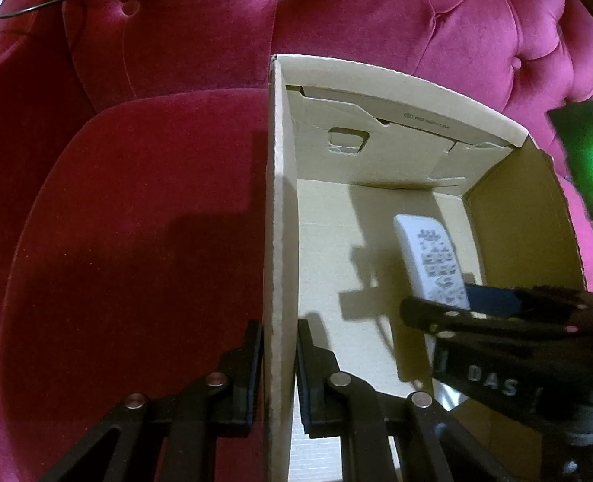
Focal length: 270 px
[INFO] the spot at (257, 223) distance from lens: 0.205 m
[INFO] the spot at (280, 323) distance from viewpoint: 0.073 m
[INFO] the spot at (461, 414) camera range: 0.152 m
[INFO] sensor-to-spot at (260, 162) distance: 0.233 m
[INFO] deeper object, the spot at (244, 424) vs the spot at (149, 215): the spot at (149, 215)
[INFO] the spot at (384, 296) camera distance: 0.190 m
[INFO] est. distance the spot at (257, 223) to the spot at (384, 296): 0.112 m
